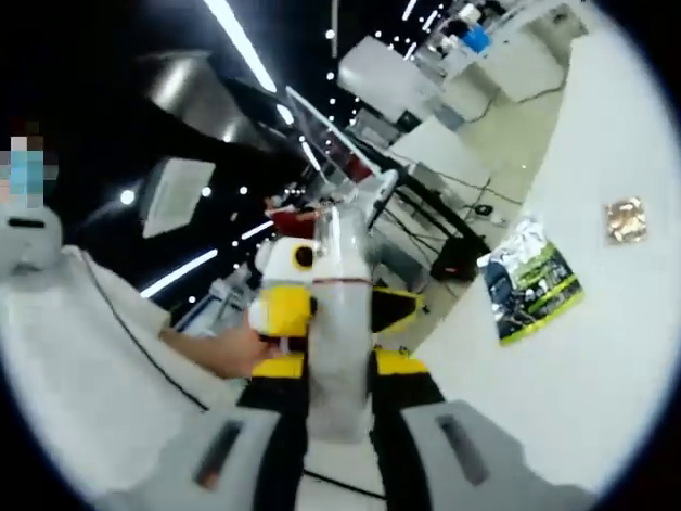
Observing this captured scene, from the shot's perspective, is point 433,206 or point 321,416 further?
point 433,206

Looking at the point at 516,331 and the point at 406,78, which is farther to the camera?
the point at 406,78

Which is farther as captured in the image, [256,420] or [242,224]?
[242,224]

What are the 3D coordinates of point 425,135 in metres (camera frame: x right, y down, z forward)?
(0.665, -0.936, 1.502)

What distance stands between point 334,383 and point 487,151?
2.687m

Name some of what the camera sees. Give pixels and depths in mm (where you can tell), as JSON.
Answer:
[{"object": "small gold square packet", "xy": [627, 219]}, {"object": "tall frosted bottle", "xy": [339, 320], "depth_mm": 97}]

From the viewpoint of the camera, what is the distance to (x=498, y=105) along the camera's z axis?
6.789ft

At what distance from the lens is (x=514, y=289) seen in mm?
221

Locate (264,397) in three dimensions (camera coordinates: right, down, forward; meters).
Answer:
(-0.029, 0.054, 0.070)

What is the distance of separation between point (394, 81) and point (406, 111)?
0.638 m

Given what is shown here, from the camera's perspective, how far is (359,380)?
0.092m

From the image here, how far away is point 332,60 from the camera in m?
3.258

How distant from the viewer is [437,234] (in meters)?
1.695

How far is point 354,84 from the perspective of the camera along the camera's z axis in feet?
11.611

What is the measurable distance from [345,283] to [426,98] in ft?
14.481

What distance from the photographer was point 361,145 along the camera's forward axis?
523mm

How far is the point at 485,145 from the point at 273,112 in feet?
10.771

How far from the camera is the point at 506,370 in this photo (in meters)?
0.170
